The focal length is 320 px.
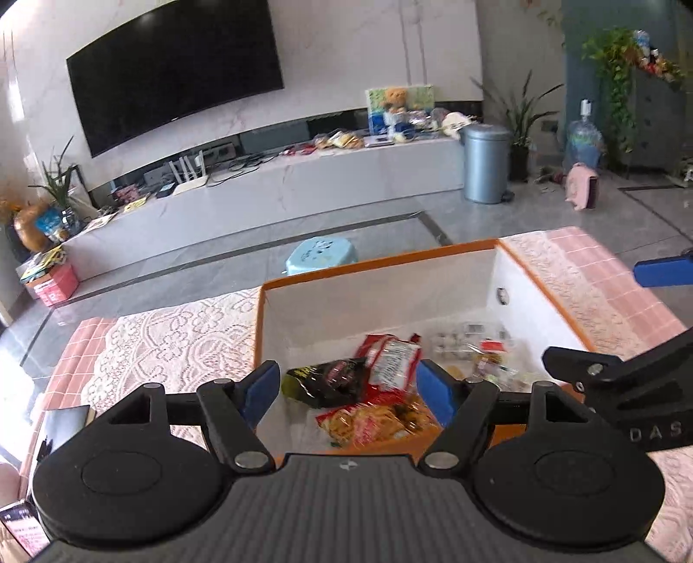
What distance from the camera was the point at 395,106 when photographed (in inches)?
60.96

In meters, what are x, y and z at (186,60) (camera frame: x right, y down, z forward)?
(-0.805, -1.140, 1.157)

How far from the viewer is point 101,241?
4.803ft

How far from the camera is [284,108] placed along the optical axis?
4.983 feet

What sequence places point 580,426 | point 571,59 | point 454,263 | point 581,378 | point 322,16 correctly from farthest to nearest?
point 571,59
point 322,16
point 454,263
point 581,378
point 580,426

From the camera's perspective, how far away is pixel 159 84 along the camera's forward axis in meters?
1.191

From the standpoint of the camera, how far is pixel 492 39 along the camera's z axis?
1373mm

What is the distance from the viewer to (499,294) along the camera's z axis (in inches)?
15.11

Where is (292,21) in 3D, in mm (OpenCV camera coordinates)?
(-286, -1366, 1206)

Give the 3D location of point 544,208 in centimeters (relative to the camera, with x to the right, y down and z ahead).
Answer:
(103.9, -43.2, 145.4)

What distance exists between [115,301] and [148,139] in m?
0.914

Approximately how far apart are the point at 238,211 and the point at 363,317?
1.383 meters

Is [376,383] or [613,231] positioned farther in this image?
[613,231]

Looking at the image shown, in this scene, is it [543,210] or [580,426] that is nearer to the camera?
[580,426]

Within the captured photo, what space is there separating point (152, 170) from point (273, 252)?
977 mm

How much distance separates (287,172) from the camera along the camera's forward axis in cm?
150.6

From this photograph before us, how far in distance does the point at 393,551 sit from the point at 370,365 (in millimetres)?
292

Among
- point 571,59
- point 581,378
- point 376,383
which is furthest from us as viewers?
point 571,59

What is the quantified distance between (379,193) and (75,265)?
6.310ft

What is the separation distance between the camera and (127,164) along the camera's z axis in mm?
1486

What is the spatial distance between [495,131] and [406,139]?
1.523 ft

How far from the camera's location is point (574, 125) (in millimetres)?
1656
